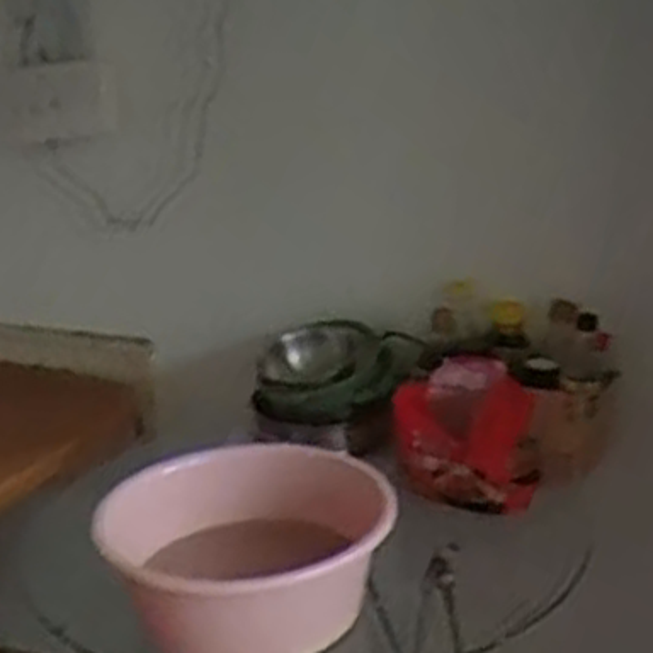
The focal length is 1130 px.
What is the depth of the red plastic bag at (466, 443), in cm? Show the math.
Edge pixels: (467, 354), (468, 509)
Physical size ~ 21.5 cm
Size in pixels = sqrt((468 - 467)**2 + (509 - 354)**2) = 155 px
Distance from the camera = focal length * physical size / size in pixels = 1130 * 21.5 / 155 = 156.7 cm
